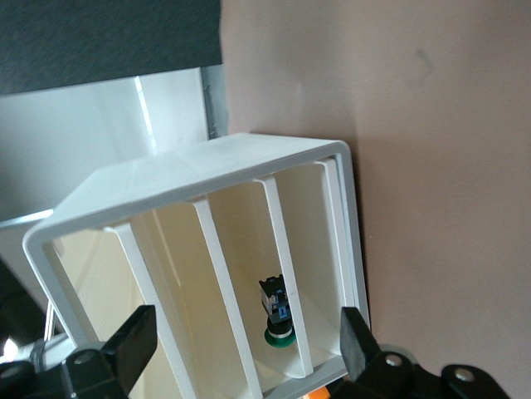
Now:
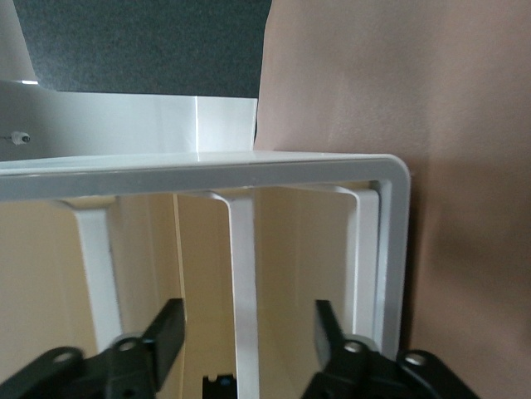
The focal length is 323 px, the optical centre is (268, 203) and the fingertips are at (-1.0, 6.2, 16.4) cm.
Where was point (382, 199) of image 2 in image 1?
[337, 163]
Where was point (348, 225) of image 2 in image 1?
[321, 179]
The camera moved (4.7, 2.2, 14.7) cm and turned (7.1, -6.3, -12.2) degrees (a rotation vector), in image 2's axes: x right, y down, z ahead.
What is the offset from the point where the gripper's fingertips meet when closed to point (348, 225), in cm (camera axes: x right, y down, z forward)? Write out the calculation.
In image 1: (321, 179)
Lens distortion: small, but the parallax is too slight for a reliable depth
Depth by eye: about 18.5 cm
Right of the camera = (x - centre x) * depth / focal length = (348 - 268) * 18.5 / 323 = 4.6 cm
Down from the camera = (y - centre y) * depth / focal length = (225 - 203) * 18.5 / 323 = 1.3 cm
From the fingertips = (right, down, depth) - fingertips = (4.6, 1.3, 18.5) - (-1.0, 6.2, 16.4) = (5.6, -4.9, 2.1) cm
Would the fingertips close on that exact spot? no
